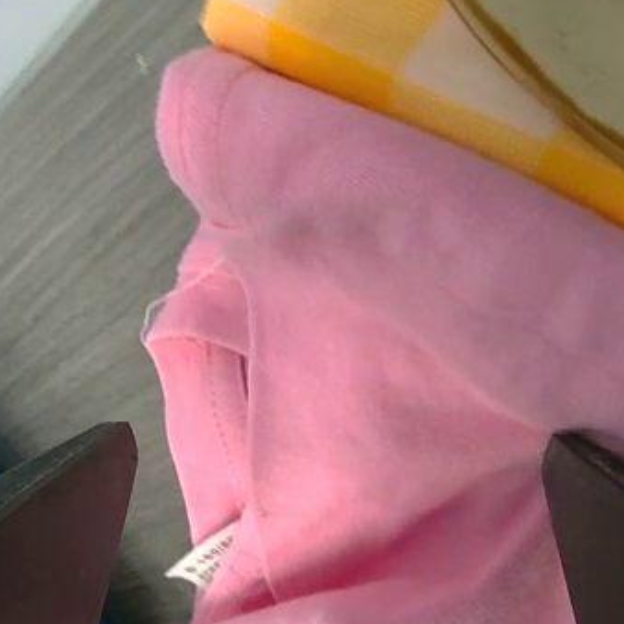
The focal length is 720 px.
Question: Distance between end-effector fingertips and the white label, in inches? Number only.
Answer: 3

Question: The pink cloth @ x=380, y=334 within 2 inches of the fingers' ends? Answer yes or no.
Answer: Yes.

